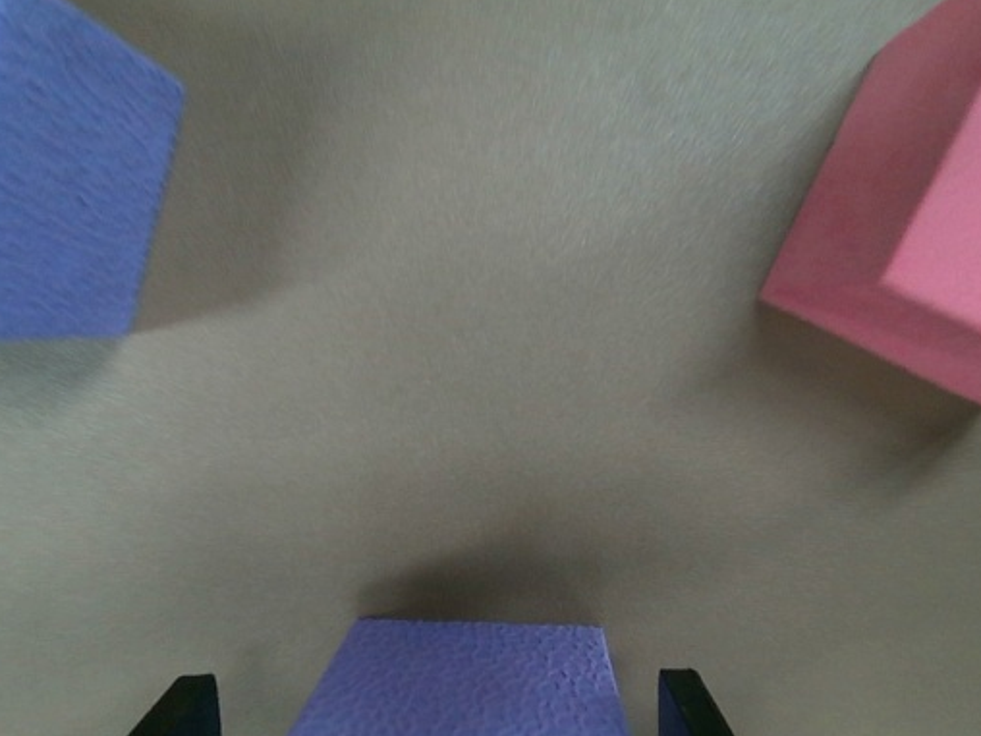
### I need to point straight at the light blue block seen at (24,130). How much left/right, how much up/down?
Left: 0.068 m; up: 0.111 m

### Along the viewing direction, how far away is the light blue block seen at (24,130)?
0.124 m

